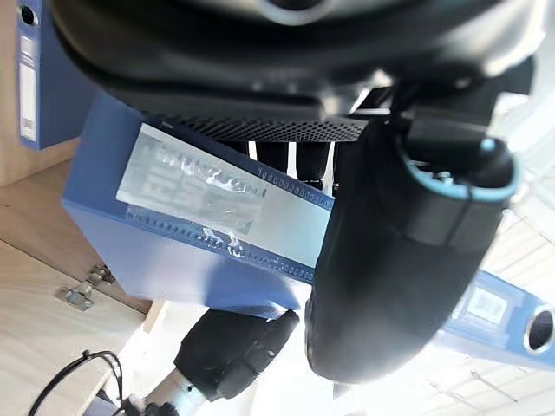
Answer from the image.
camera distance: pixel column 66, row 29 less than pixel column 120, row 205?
yes
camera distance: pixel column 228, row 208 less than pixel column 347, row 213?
no
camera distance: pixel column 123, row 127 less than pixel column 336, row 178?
yes
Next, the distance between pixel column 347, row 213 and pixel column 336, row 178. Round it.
about 0.07 m
